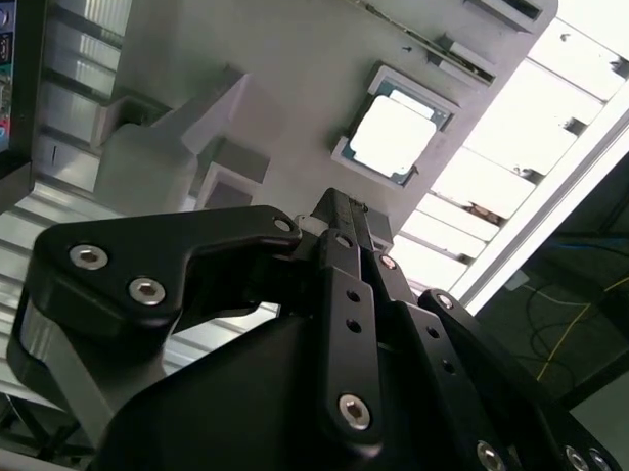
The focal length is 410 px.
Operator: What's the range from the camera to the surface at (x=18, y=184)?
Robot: 27.0 cm
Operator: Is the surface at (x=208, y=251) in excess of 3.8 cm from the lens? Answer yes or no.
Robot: yes
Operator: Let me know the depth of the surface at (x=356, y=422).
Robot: 6.3 cm
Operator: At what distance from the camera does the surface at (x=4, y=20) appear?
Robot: 21.9 cm
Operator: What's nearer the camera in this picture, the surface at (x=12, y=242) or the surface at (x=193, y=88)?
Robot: the surface at (x=193, y=88)
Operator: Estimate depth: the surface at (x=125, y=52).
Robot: 24.5 cm
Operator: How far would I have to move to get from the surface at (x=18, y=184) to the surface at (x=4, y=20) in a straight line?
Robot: 10.2 cm
